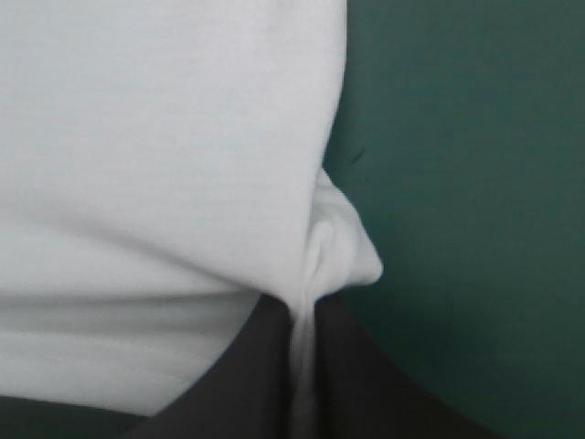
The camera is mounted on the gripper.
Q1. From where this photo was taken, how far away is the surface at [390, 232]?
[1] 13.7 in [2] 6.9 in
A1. [2] 6.9 in

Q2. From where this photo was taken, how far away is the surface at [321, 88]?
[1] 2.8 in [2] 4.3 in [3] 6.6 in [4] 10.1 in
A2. [3] 6.6 in

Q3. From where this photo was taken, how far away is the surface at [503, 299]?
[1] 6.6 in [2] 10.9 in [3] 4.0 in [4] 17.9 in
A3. [1] 6.6 in

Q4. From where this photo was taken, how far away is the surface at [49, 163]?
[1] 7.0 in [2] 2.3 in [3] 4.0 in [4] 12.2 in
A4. [1] 7.0 in

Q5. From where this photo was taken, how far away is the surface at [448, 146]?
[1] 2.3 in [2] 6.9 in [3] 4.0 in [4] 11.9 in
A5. [2] 6.9 in

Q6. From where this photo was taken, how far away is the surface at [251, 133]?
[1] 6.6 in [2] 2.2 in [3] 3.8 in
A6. [1] 6.6 in

